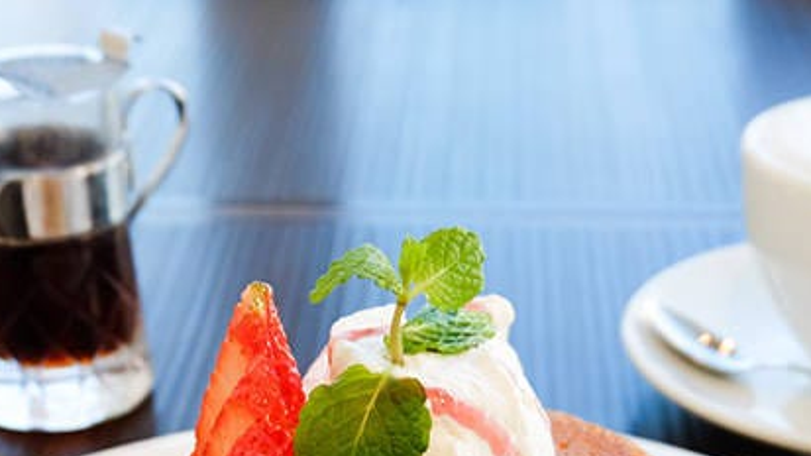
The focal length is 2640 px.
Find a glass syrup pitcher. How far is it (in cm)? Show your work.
Location: (52, 230)
Endpoints: (48, 46), (52, 427)
Apparent size = √((52 - 48)² + (427 - 46)²) = 381 px
Physical size ≈ 9.7 cm
Depth = focal length · physical size / apparent size = 2640 · 9.7 / 381 = 67.2 cm
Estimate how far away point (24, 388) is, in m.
0.677
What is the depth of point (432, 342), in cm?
51.4
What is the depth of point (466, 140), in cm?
86.7
